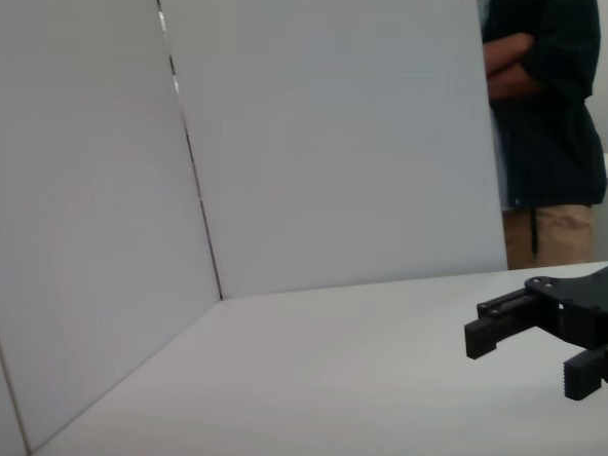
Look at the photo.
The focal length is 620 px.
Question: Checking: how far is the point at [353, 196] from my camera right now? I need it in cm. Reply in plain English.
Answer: From the lens, the point at [353, 196] is about 81.4cm away.

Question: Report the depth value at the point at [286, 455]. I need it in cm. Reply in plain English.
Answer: Along the camera's viewing axis, the point at [286, 455] is 45.0cm out.

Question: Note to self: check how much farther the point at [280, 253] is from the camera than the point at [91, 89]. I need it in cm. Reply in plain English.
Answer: From the camera, the point at [280, 253] is more distant than the point at [91, 89] by 19.7cm.

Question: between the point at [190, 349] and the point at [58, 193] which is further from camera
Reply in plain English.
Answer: Between the point at [190, 349] and the point at [58, 193], the one lying at greater depth is the point at [190, 349].

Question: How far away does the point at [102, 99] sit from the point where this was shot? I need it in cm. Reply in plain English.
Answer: From where the picture was taken, the point at [102, 99] is about 68.2cm away.

